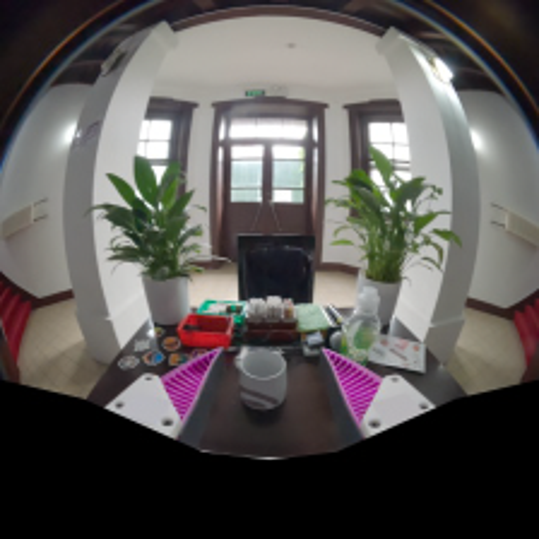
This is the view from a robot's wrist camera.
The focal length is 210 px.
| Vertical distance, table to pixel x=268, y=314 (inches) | 2.0 |
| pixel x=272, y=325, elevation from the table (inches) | 1.1 |
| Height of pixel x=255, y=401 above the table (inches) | 1.1 |
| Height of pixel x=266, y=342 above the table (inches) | 0.0 |
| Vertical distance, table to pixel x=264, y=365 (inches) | 2.3 |
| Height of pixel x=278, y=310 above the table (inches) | 2.6 |
